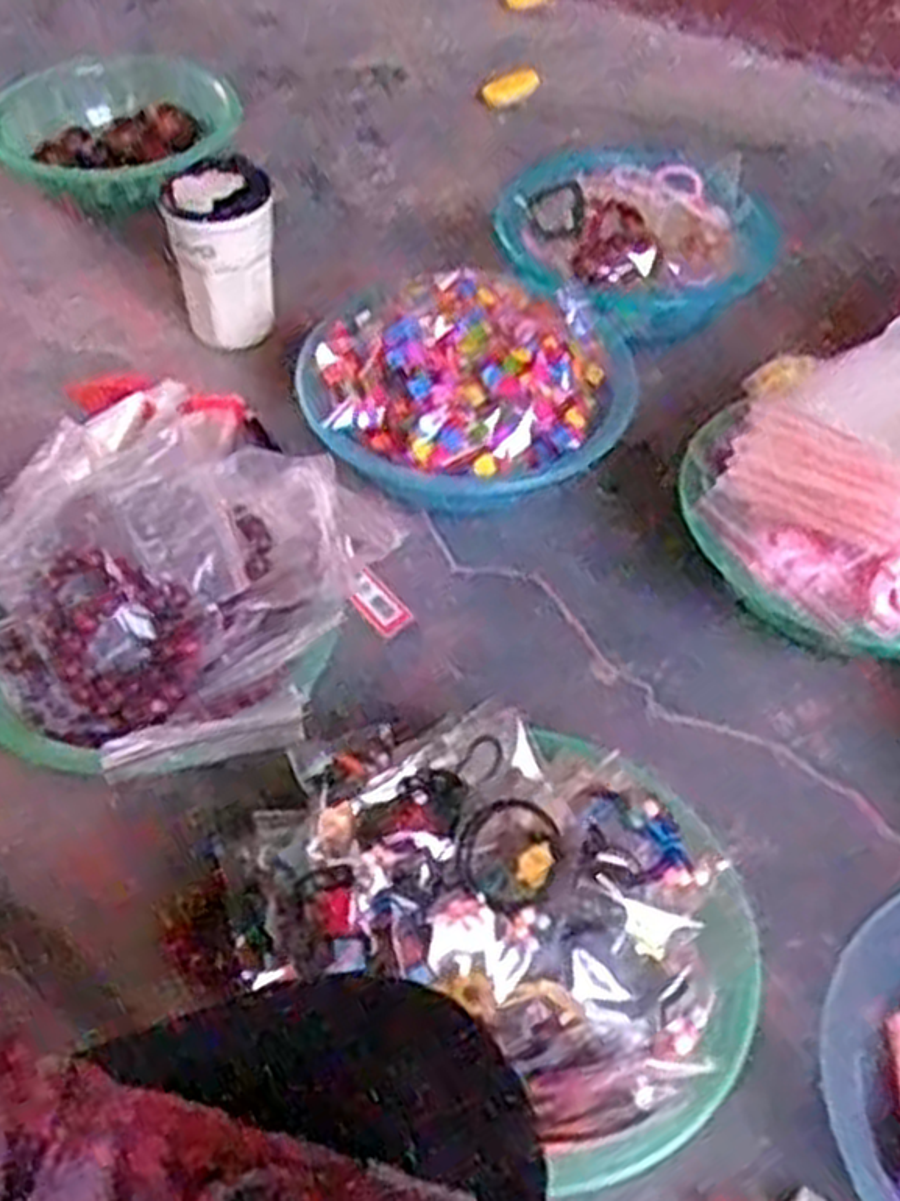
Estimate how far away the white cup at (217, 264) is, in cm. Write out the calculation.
Edges: (204, 159), (256, 346)
Physical span ≈ 16.0 cm
Apparent span = √((256 - 204)² + (346 - 159)²) = 194 px
Focal length ≈ 1230 px
Depth = focal length · physical span / apparent span = 1230 · 16.0 / 194 = 101.4 cm
